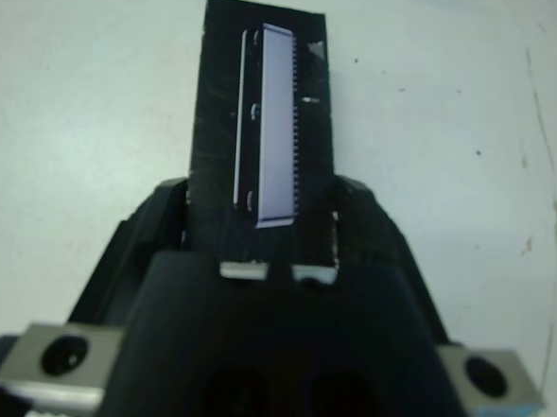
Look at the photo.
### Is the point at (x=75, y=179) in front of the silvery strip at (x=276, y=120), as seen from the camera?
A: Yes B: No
B

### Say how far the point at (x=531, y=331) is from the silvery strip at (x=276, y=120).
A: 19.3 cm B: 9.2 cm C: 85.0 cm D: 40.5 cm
A

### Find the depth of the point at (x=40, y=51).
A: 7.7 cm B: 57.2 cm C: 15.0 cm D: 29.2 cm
C

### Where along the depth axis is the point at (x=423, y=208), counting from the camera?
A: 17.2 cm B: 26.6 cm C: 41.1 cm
A

